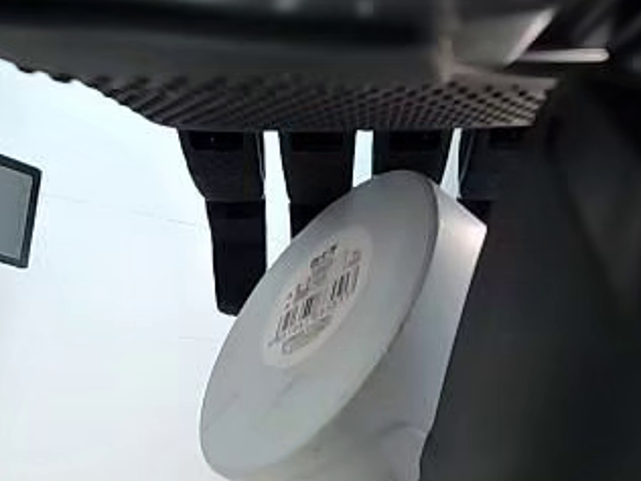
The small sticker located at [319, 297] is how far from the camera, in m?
The small sticker located at [319, 297] sits about 0.107 meters away.

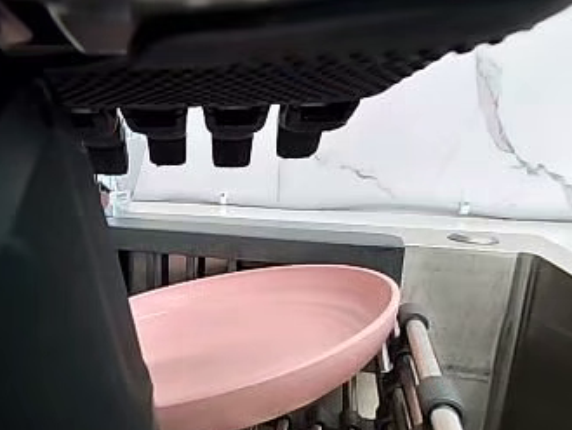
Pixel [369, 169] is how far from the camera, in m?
Pixel [369, 169] sits about 0.482 meters away.

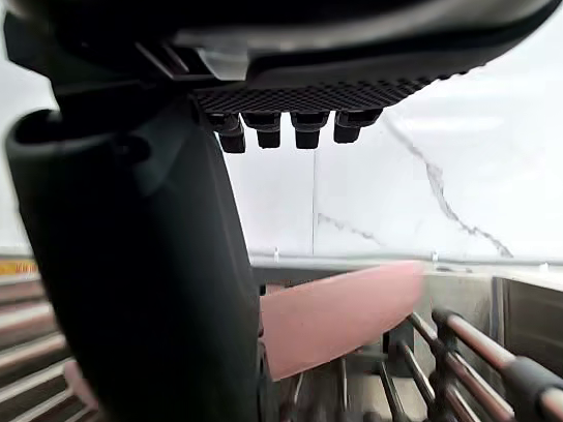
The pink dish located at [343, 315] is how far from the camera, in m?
The pink dish located at [343, 315] sits about 0.170 meters away.

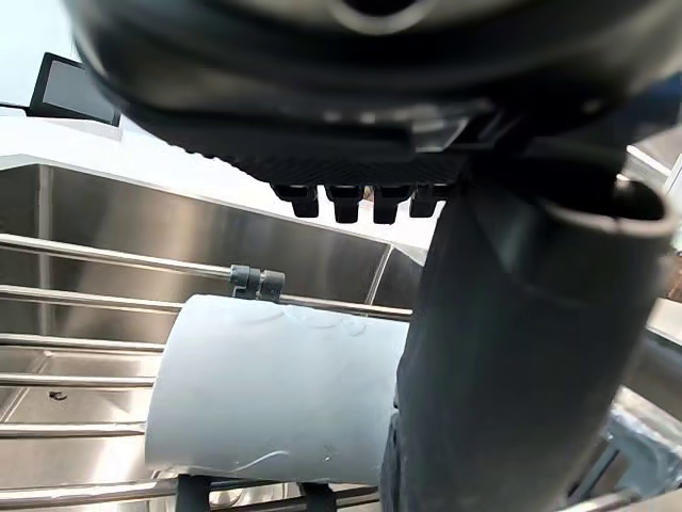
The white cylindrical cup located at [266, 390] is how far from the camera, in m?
The white cylindrical cup located at [266, 390] sits about 0.103 meters away.

